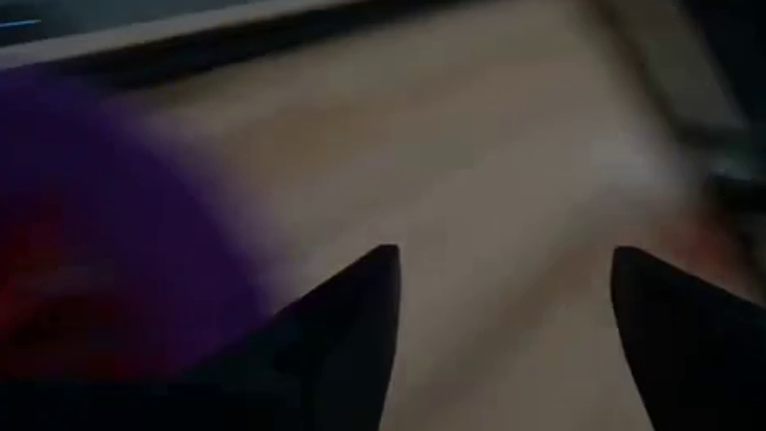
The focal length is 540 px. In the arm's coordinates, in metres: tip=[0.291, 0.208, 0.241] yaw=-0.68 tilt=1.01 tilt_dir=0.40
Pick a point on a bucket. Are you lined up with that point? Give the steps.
Bucket: pixel (63, 242)
Where the gripper would land if lowered straight down: (206, 393)
Offset right in the image ≈ -0.082 m
Offset up in the image ≈ 0.046 m
Image right, in the arm's axes = (cos(yaw), sin(yaw)) = (cos(-0.68), sin(-0.68)) = (0.778, -0.629)
Image up, in the arm's axes = (-sin(yaw), cos(yaw)) = (0.629, 0.778)
Move = offset right * image right + offset up * image up = -0.082 * (0.778, -0.629) + 0.046 * (0.629, 0.778) = (-0.035, 0.087) m
Goal = tip + move = (0.291, 0.208) + (-0.035, 0.087) = (0.256, 0.295) m
Distance to move = sqrt((-0.035)^2 + 0.087^2) = 0.094 m
Lined up (within 0.02 m)? 0.094 >= 0.02, so no
